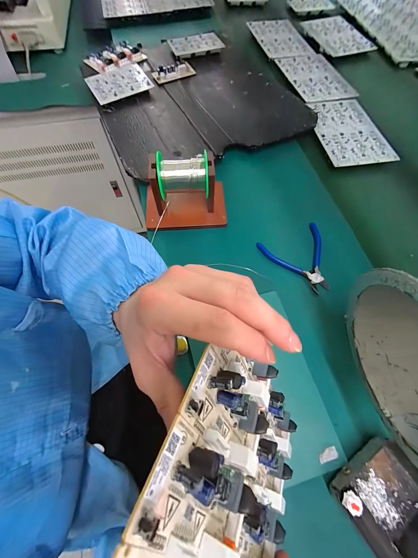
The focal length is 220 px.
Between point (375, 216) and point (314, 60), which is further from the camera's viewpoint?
point (314, 60)

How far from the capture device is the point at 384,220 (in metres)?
0.43

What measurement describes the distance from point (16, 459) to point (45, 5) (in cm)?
109.9

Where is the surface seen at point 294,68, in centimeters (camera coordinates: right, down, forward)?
(21.5, -52.6, 56.1)

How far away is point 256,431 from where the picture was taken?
0.522 feet

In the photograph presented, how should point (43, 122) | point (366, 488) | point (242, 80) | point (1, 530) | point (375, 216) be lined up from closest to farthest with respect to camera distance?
1. point (1, 530)
2. point (366, 488)
3. point (375, 216)
4. point (242, 80)
5. point (43, 122)

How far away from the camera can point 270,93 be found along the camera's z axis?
0.52 meters

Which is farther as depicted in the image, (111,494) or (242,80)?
(242,80)

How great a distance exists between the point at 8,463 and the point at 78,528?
0.23 metres

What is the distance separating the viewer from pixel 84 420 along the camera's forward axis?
0.973 ft

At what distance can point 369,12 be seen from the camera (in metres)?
0.68

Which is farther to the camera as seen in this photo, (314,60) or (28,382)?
(314,60)

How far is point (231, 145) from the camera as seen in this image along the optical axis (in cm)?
44.8

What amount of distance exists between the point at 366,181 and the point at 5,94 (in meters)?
0.99

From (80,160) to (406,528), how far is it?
107.1 cm

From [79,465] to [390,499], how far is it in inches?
14.38

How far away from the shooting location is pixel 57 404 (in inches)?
9.87

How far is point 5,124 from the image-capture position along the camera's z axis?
625 mm

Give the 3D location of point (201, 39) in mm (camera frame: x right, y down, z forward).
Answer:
(-19, -637, 596)

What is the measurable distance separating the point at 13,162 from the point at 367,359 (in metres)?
1.04

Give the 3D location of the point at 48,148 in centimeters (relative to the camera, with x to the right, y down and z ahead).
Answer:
(-51.0, -41.4, 71.3)

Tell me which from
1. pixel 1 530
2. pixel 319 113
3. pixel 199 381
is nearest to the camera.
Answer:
pixel 199 381

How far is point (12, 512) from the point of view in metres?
0.20
